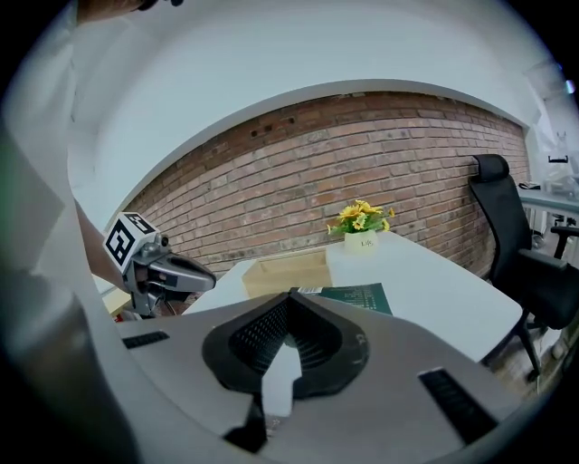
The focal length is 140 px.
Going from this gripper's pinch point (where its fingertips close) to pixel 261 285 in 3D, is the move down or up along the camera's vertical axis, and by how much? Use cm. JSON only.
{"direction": "down", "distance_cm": 8.8}

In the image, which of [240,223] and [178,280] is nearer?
[178,280]

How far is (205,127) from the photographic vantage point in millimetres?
479

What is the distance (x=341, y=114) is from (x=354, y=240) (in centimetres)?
58.1

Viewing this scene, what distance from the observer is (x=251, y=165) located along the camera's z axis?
0.623 metres

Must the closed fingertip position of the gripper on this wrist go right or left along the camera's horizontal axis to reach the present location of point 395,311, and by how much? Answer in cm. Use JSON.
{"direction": "right", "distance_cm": 20.3}

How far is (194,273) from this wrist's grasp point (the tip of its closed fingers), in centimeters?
16.2

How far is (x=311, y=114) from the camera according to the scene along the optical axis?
1.737 ft

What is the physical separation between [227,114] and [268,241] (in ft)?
2.043

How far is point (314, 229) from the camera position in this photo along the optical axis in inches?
25.30

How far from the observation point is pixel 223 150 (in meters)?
0.628

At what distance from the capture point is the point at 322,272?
0.971 ft

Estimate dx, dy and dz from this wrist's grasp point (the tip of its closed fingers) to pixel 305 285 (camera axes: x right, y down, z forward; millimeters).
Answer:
(43, 77, 204)

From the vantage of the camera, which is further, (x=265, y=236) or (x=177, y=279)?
(x=265, y=236)

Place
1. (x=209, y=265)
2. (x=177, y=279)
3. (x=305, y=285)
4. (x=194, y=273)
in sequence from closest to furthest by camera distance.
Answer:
(x=177, y=279) < (x=194, y=273) < (x=305, y=285) < (x=209, y=265)

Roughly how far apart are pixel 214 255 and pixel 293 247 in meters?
0.488

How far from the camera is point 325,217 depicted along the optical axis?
62.4 centimetres

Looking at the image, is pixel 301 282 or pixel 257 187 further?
pixel 257 187

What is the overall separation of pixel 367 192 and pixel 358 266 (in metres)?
0.370

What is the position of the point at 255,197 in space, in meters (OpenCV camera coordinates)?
(-0.170, -0.164, 0.654)

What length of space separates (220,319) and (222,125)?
0.755 m

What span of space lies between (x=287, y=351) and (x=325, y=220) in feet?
1.740

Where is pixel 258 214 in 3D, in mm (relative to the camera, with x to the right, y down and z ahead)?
(-159, -80, 670)

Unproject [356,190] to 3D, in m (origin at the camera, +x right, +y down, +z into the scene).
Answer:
(0.304, -0.180, 0.575)

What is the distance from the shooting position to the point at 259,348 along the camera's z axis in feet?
0.212

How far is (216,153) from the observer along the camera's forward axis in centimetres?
63.6

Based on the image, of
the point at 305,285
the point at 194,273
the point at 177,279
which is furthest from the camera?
the point at 305,285
